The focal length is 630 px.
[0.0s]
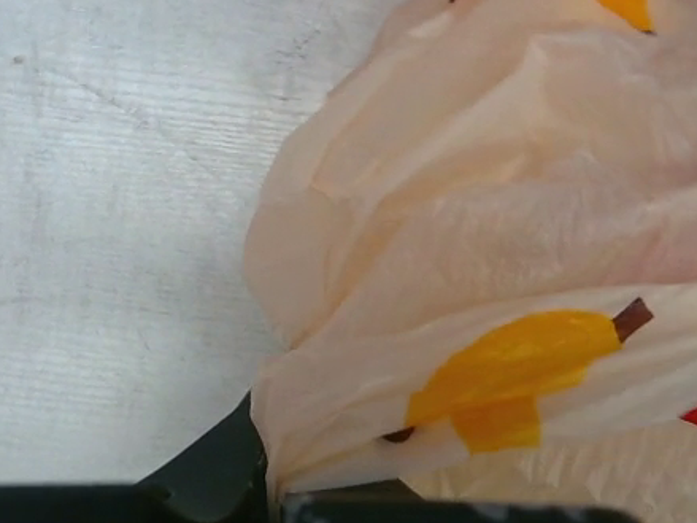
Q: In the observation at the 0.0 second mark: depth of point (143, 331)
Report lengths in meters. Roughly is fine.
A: 0.25 meters.
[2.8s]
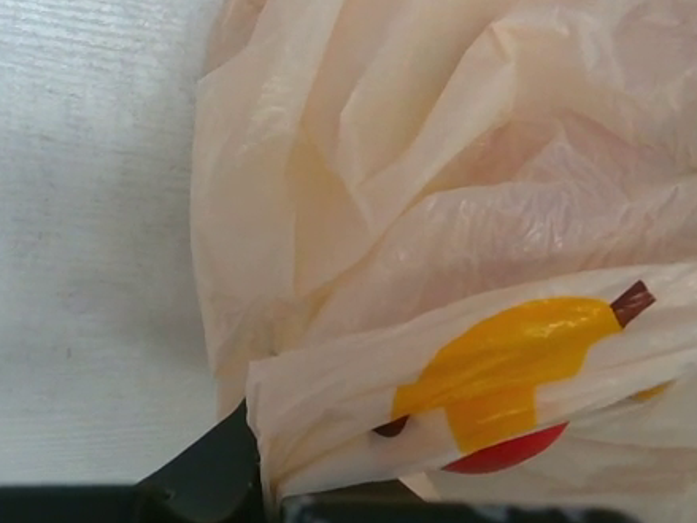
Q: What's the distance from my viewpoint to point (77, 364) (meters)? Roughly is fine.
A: 0.23 meters.
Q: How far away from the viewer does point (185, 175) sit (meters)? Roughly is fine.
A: 0.23 meters.
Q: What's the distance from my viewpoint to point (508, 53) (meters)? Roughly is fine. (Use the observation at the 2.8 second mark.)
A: 0.22 meters.
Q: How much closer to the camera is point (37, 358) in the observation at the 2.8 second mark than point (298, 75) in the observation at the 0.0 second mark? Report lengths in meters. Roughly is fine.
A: 0.03 meters.
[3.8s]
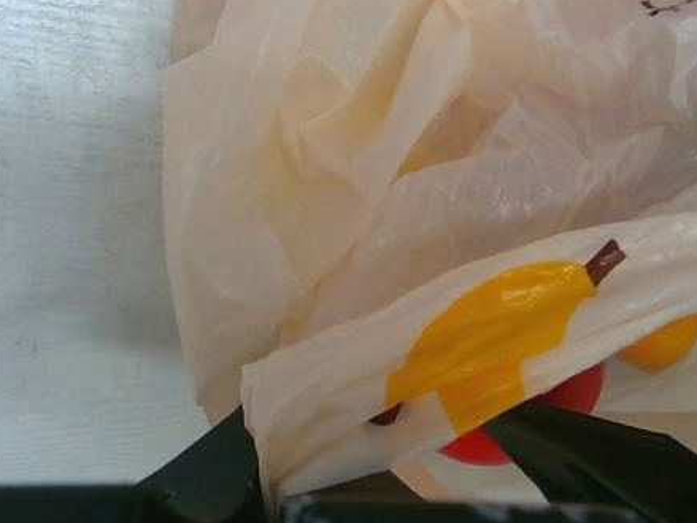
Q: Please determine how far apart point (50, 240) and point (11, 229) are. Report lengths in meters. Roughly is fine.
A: 0.01 meters.
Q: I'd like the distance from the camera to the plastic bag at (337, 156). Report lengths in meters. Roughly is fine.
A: 0.21 meters.
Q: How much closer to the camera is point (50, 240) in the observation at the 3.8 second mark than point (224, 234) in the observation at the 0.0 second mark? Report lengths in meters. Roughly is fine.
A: 0.06 meters.
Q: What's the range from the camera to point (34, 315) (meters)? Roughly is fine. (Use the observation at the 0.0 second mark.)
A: 0.24 meters.
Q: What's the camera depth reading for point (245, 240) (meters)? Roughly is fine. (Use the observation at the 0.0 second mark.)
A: 0.23 meters.
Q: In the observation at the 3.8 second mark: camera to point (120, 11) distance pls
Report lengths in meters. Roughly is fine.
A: 0.19 meters.
